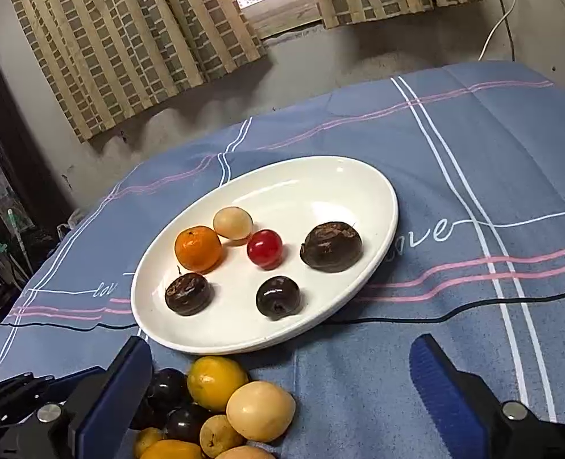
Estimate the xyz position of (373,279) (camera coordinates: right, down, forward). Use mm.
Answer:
(68, 37, 251)

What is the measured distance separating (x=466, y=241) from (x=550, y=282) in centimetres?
6.7

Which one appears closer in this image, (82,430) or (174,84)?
(82,430)

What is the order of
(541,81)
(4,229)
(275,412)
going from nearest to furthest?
(275,412) < (541,81) < (4,229)

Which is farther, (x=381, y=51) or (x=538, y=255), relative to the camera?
(x=381, y=51)

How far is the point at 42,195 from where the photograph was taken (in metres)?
1.41

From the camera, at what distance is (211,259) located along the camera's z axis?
32.8cm

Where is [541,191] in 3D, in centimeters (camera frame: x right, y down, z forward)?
(21.1, -3.3, 22.6)

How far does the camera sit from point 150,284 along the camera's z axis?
0.33 m

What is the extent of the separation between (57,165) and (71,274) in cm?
133.2

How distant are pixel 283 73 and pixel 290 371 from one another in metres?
1.06

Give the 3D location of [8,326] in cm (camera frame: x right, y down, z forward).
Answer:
(-44.0, 15.0, 41.5)

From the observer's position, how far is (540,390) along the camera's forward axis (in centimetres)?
12.6

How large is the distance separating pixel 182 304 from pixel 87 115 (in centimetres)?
127.9

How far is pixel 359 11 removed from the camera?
32.53 inches

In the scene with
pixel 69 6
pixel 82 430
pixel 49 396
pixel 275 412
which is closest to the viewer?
pixel 82 430

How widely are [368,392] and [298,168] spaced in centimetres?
26.7

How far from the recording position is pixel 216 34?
935 mm

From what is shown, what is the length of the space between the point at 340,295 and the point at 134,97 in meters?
1.25

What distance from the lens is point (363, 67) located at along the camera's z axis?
1017 mm

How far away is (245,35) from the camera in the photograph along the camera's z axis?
0.97 m

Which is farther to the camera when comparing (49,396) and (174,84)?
(174,84)

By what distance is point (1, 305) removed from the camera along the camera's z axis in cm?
203.7
